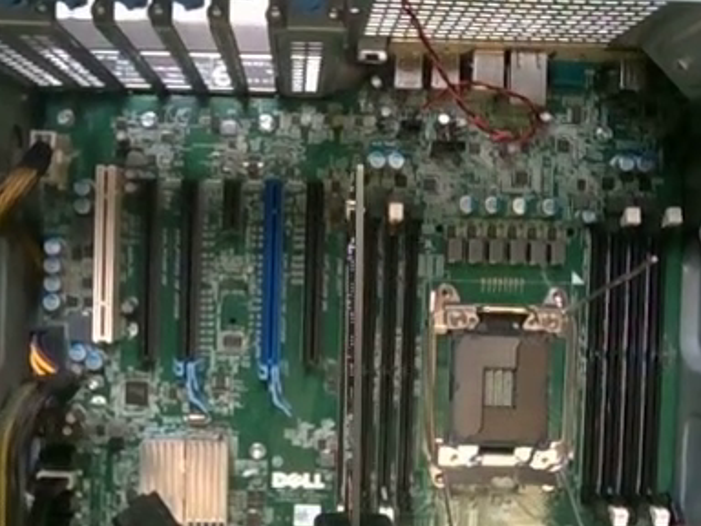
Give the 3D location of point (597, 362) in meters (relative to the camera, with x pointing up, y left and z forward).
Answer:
(-0.050, -0.125, 0.373)

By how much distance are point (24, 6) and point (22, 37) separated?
0.073 ft

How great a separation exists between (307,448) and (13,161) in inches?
7.94

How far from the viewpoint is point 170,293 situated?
0.357m

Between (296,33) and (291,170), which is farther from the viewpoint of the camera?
(291,170)

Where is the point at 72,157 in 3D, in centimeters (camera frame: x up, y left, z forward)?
(5.3, 14.0, 35.2)

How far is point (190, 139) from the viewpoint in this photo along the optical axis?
0.358 m

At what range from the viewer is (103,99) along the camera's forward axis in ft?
1.159

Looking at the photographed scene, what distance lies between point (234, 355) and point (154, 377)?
4.2cm

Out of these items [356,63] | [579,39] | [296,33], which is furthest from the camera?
[356,63]

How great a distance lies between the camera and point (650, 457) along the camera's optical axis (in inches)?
14.75

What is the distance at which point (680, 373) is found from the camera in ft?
1.233

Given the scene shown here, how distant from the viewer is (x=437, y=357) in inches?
14.47

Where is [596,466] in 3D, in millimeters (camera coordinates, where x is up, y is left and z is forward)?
(-104, -125, 374)

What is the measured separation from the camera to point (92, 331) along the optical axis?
35.0 cm

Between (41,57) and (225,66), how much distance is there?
0.077 meters

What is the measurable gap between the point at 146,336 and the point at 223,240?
2.41 inches

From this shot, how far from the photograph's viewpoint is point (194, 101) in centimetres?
35.8

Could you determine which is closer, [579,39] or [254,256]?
[579,39]

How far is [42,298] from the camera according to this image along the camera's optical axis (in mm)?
356

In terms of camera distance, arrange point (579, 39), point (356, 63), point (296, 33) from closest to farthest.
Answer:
point (296, 33) < point (579, 39) < point (356, 63)
